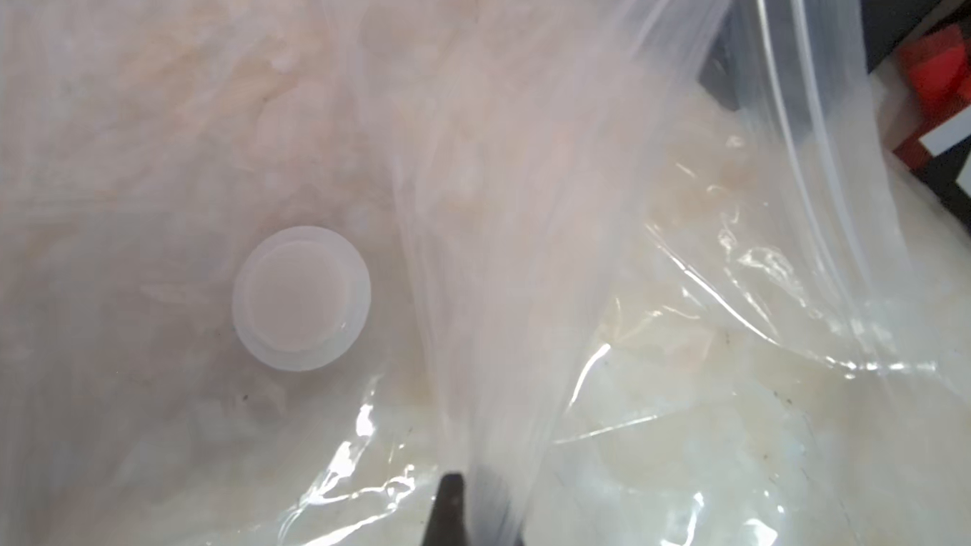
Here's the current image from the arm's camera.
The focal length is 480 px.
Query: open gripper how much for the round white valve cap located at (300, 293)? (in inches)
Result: 2.3in or so.
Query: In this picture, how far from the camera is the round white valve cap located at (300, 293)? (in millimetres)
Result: About 206mm.
